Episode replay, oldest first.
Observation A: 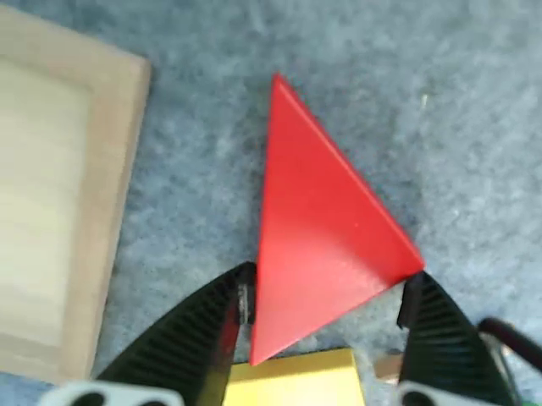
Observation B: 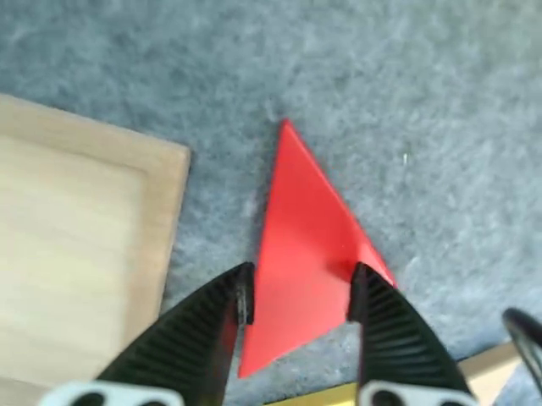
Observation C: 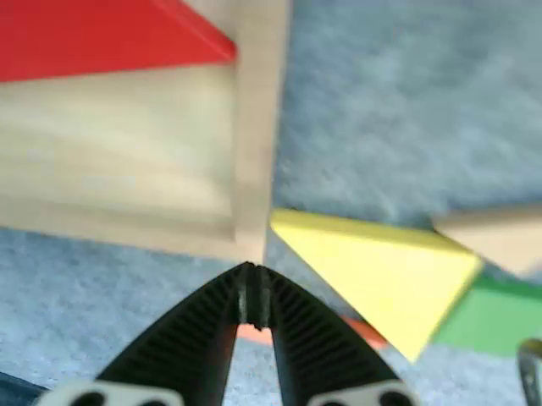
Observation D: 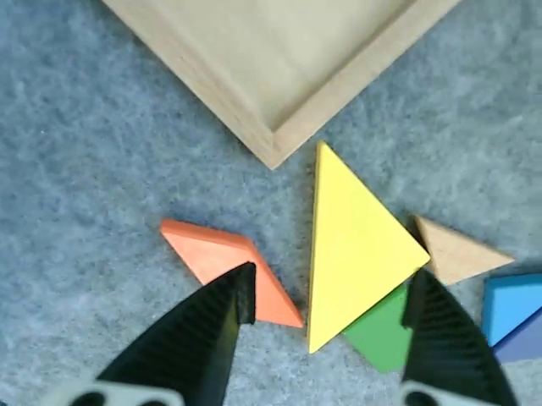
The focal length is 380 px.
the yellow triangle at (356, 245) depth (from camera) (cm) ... 15.3
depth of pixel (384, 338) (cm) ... 17.1
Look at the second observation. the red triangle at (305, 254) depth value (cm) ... 12.6
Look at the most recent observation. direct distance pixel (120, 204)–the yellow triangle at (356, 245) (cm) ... 9.3
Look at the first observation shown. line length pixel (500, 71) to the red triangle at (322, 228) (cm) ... 5.9
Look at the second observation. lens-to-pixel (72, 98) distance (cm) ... 12.0
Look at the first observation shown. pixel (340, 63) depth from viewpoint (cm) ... 9.4
